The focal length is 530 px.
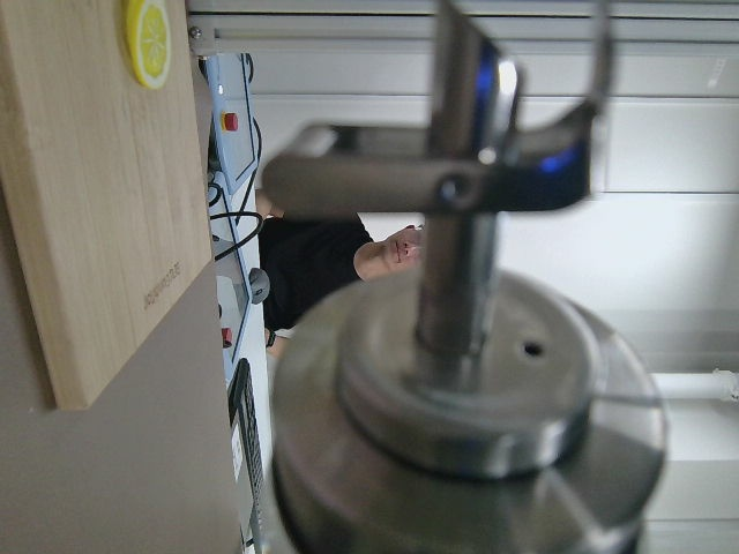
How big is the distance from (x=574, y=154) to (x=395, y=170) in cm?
3.3

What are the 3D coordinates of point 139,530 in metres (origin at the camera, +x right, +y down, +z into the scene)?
(-0.168, 0.185, 0.386)

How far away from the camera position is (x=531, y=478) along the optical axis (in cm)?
10.9

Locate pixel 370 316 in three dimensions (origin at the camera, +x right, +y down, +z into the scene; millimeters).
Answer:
(0, 11, 137)

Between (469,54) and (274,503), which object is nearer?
(469,54)

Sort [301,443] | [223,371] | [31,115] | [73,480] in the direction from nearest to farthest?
[301,443] < [31,115] < [73,480] < [223,371]

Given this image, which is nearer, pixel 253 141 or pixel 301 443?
pixel 301 443

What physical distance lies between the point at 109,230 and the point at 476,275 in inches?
10.31

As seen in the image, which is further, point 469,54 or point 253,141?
point 253,141

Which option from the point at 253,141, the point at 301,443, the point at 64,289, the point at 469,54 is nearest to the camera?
the point at 469,54

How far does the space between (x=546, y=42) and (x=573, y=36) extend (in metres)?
0.023

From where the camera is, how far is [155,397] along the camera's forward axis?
41.6cm

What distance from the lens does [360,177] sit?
0.103 metres

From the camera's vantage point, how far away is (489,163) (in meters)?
0.099

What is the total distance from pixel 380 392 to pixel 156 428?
359mm

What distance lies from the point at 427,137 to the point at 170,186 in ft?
1.104

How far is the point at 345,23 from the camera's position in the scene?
0.469 metres

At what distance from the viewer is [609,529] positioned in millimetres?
100

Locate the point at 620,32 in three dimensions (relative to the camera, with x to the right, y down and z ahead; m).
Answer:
(0.218, -0.212, 0.464)

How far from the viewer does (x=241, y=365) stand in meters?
1.081

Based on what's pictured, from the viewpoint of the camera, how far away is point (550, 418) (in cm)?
10.9

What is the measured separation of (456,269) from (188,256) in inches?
14.61

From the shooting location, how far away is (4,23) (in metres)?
0.217
